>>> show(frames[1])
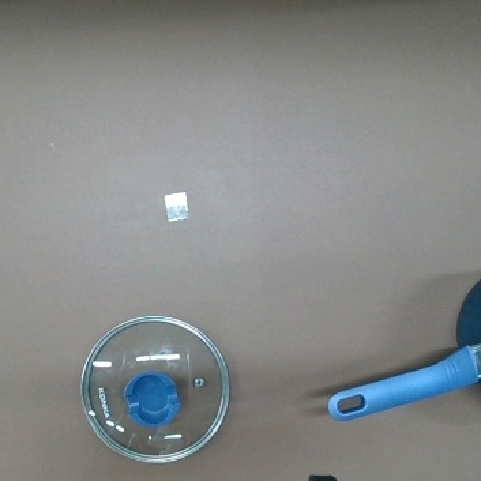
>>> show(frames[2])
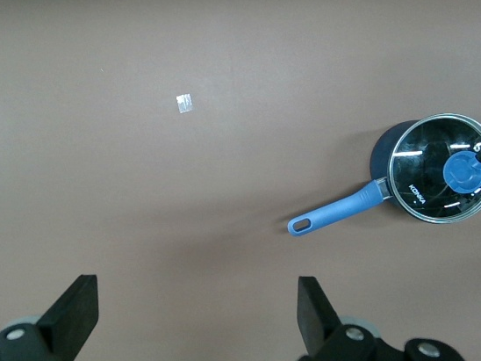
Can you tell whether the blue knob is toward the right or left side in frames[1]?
left
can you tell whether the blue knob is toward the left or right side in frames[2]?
right
